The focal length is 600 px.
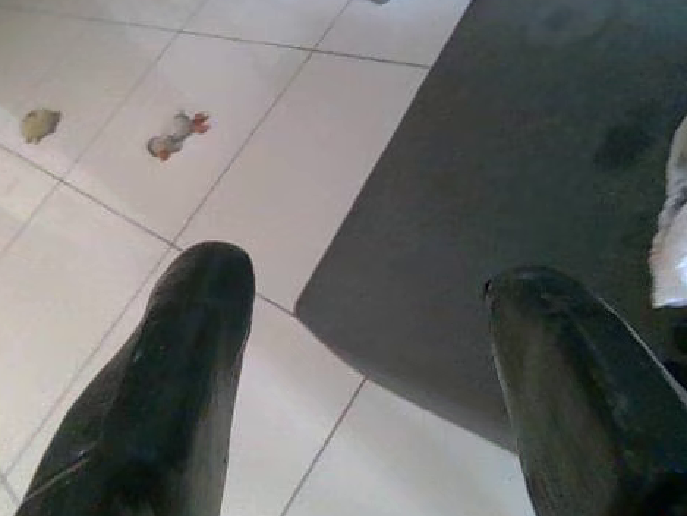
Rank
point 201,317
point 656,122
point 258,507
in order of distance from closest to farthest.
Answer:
point 201,317 → point 656,122 → point 258,507

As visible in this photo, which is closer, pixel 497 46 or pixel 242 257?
pixel 242 257

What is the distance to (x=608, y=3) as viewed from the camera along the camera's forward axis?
562mm

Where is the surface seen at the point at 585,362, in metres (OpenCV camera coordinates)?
(0.029, 0.012, 0.072)

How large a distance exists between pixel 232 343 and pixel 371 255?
475 millimetres

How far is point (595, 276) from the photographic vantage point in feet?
1.495

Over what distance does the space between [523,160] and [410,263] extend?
13.5 centimetres

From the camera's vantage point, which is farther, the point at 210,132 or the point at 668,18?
the point at 210,132

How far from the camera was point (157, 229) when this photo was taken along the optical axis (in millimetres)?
1235

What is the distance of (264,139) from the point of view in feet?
4.035

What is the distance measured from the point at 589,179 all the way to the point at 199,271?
46.7 centimetres

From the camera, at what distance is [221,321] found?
0.257 ft

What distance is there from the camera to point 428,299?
51.0 centimetres

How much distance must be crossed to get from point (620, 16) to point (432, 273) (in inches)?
11.92

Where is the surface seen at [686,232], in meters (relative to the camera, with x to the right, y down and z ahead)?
(0.181, -0.014, 0.317)

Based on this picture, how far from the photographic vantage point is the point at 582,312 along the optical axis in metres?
0.079

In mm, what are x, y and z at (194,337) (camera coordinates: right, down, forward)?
(-18, 10, 71)

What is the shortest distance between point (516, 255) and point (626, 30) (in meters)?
0.244

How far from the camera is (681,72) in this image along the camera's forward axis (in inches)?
19.47

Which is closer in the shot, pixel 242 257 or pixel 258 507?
pixel 242 257

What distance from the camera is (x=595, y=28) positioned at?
555 millimetres

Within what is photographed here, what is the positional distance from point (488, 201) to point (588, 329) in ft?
1.510

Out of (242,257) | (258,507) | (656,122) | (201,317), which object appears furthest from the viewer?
(258,507)
